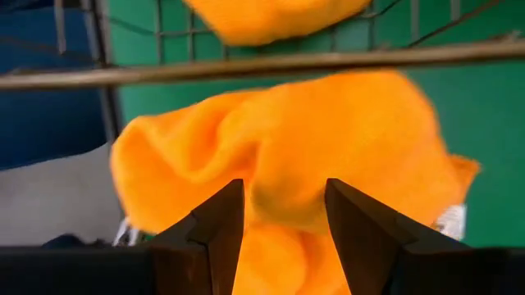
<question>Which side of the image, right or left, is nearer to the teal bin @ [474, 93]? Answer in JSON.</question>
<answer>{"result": "right"}</answer>
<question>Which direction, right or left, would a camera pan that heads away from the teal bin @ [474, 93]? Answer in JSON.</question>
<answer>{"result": "left"}</answer>
